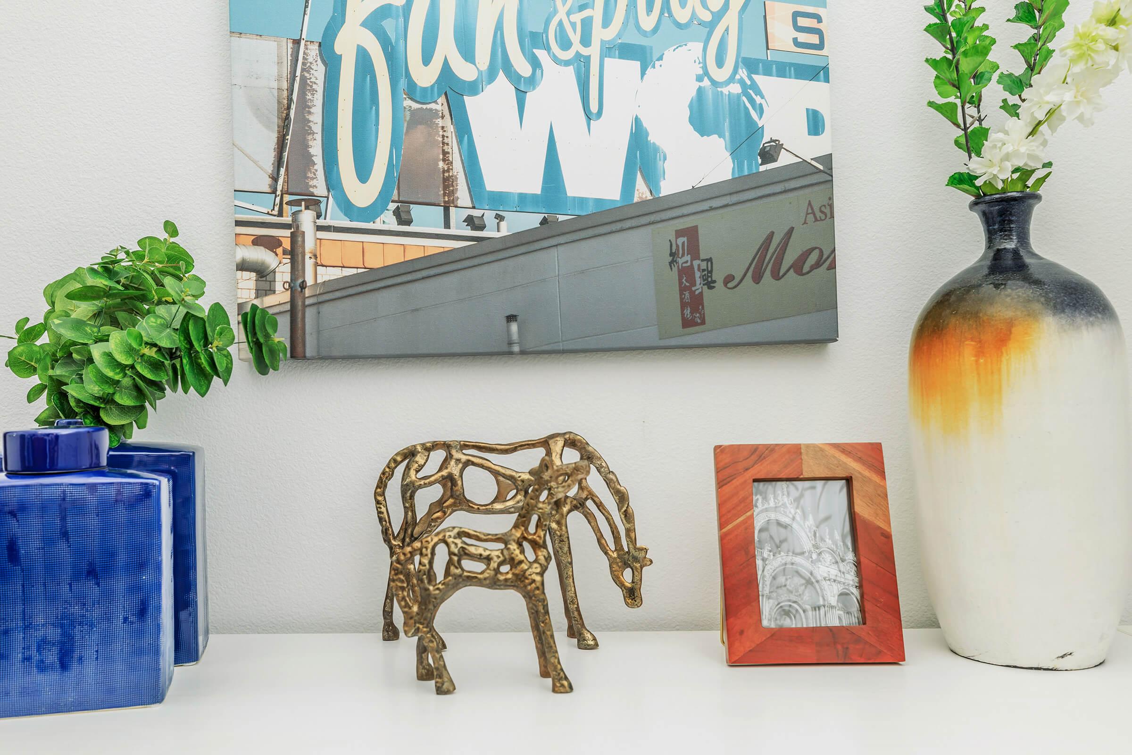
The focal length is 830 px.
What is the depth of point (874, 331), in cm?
83.4
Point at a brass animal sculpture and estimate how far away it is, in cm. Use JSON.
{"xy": [512, 503], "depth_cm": 72.9}
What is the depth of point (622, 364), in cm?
83.6
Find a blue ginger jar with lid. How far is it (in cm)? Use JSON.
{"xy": [182, 538], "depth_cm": 72.0}
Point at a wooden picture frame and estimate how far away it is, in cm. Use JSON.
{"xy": [867, 551], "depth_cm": 72.5}
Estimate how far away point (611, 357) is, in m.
0.835
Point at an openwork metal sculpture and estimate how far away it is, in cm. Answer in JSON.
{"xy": [503, 559], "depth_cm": 62.3}
